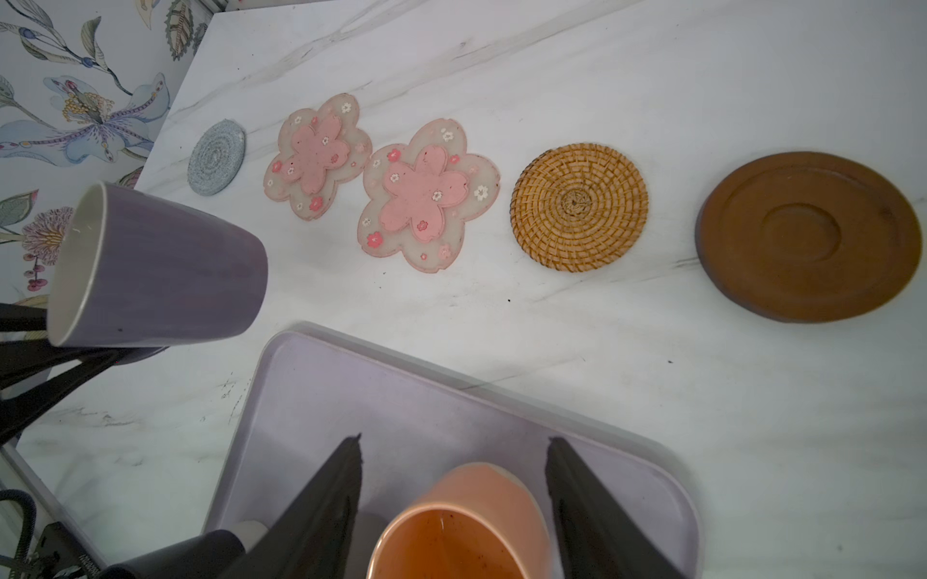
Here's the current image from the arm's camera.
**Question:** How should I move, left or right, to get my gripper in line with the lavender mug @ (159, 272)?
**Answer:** For alignment with the lavender mug @ (159, 272), the direction of travel is left.

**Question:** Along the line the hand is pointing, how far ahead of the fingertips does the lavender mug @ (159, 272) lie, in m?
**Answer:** Along where the gripper points, the separation between its tips and the lavender mug @ (159, 272) is 0.091 meters.

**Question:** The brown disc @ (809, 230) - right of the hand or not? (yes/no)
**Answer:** yes

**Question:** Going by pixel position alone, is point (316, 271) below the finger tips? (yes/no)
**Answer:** No.

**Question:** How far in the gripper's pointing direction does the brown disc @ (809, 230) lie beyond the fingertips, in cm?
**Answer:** The along-axis distance from the fingertips to the brown disc @ (809, 230) works out to 14.2 centimeters.

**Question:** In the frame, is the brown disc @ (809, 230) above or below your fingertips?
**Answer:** In the frame, the brown disc @ (809, 230) is above the fingertips.

